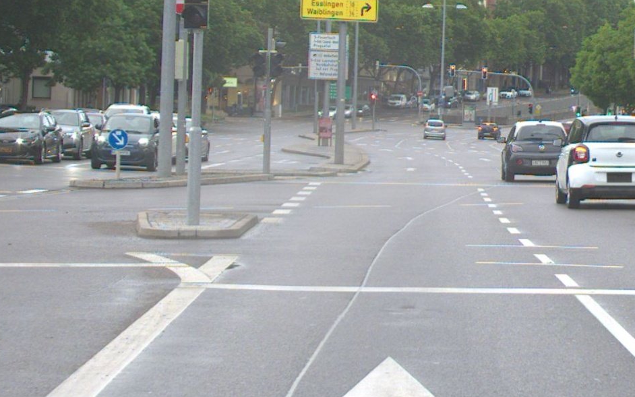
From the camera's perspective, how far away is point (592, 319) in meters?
16.8

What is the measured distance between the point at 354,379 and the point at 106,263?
9.87m

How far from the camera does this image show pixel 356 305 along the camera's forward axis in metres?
18.1

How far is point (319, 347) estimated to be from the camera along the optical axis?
15146 mm

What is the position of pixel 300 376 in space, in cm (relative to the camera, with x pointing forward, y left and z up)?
(1332, 10, -102)

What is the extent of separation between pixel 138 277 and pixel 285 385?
7.84 m

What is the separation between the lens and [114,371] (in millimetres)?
13570

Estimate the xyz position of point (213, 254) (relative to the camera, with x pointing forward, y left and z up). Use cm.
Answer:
(2394, 107, -57)

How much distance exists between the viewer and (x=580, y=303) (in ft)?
60.9

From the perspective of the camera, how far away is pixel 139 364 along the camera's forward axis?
13952mm

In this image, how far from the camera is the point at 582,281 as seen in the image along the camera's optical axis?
20.6m

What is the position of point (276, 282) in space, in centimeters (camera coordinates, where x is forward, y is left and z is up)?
(2020, 35, -72)

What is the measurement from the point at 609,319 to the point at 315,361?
11.9 feet

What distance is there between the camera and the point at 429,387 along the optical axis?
513 inches

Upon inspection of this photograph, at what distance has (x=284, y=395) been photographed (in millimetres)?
12888
